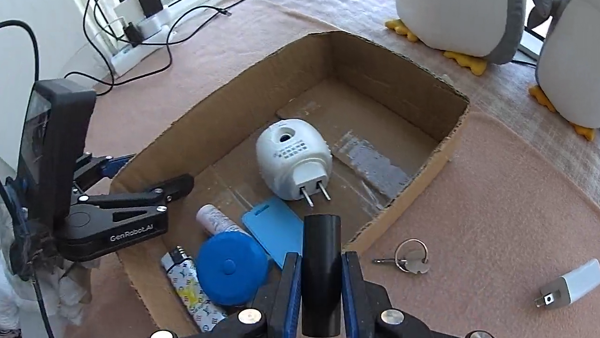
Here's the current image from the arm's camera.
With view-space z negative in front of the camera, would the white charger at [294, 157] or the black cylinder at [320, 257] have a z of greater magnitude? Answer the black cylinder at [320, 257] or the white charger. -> The white charger
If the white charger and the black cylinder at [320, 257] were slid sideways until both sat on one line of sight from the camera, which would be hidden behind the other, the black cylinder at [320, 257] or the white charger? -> The white charger
